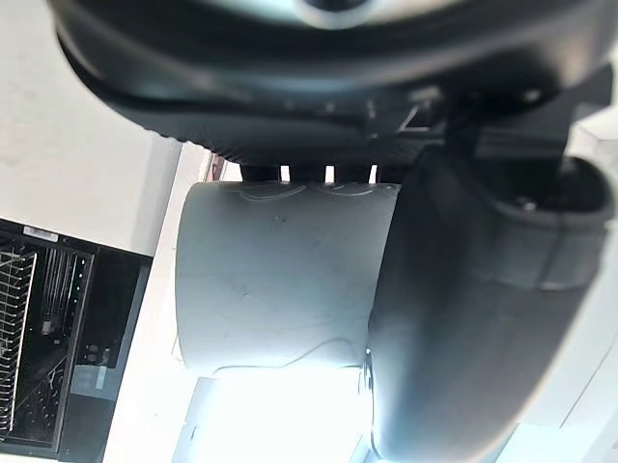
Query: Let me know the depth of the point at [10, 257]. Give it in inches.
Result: 22.4in
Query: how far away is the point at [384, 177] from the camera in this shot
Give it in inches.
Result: 3.9in
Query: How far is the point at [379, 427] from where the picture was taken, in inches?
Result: 2.8in
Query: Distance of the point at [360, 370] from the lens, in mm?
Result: 77mm
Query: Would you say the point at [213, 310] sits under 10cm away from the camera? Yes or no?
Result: Yes
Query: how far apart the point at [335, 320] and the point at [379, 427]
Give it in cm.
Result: 2.8cm
